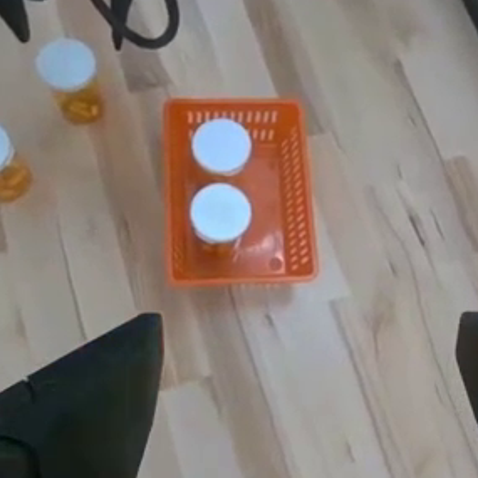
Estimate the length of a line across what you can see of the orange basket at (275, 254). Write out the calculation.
True size ≈ 15.1 cm
Opposite edges: (237, 99), (242, 282)
Apparent size = sqrt((242 - 237)^2 + (282 - 99)^2) = 183 px
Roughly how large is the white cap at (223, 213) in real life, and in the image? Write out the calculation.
True size ≈ 4.4 cm
Opposite edges: (190, 213), (250, 213)
Apparent size = 250 - 190 = 60 px
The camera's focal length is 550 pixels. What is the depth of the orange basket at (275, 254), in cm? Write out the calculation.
Distance from the camera = focal length * true size / apparent size = 550 * 15.1 / 183 = 45.4 cm
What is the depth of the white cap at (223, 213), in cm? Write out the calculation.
Distance from the camera = focal length * true size / apparent size = 550 * 4.4 / 60 = 40.3 cm
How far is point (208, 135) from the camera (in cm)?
41.8
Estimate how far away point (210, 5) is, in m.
0.53
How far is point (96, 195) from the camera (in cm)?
46.6
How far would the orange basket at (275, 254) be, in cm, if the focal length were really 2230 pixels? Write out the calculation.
Distance from the camera = focal length * true size / apparent size = 2230 * 15.1 / 183 = 184.0 cm
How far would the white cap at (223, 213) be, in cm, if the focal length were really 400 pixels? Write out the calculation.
Distance from the camera = focal length * true size / apparent size = 400 * 4.4 / 60 = 29.3 cm
